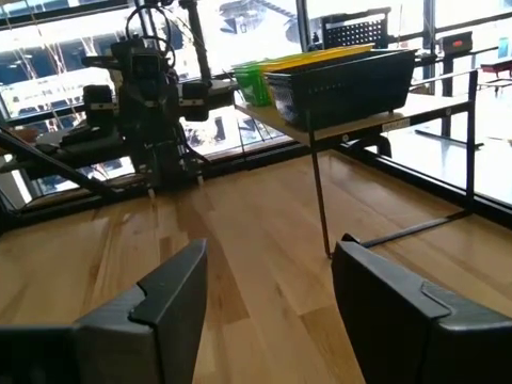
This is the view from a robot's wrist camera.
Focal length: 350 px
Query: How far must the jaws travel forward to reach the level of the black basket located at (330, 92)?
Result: 0.284m
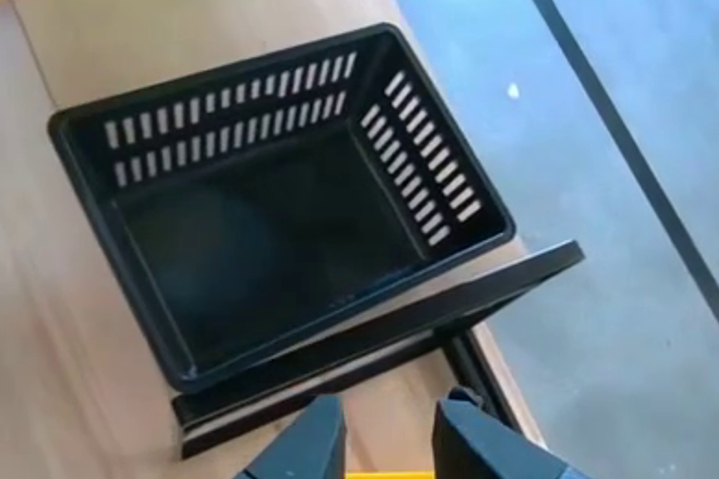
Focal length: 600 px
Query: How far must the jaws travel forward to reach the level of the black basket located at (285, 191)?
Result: 0.203m
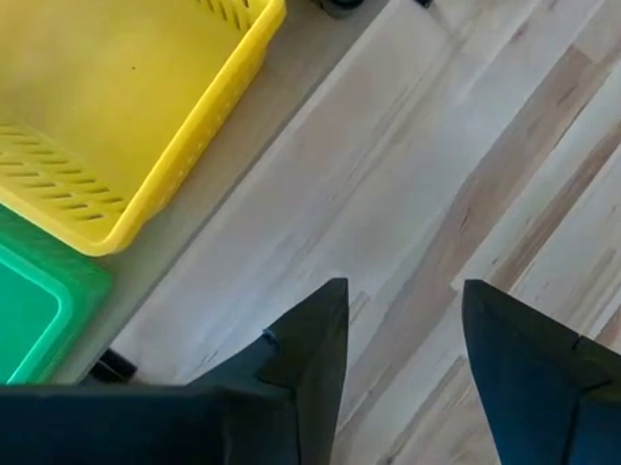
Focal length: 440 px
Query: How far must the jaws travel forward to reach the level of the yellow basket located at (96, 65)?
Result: 0.128m
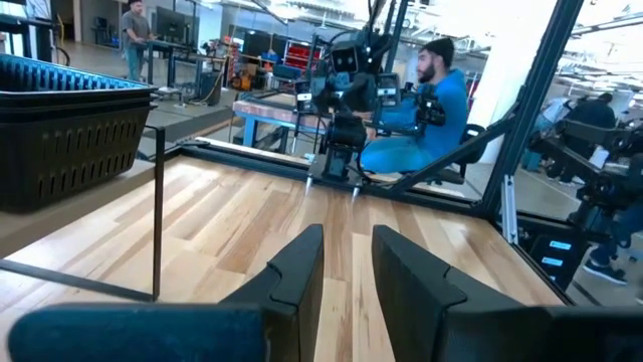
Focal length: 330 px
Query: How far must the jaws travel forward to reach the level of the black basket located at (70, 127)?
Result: 0.076m
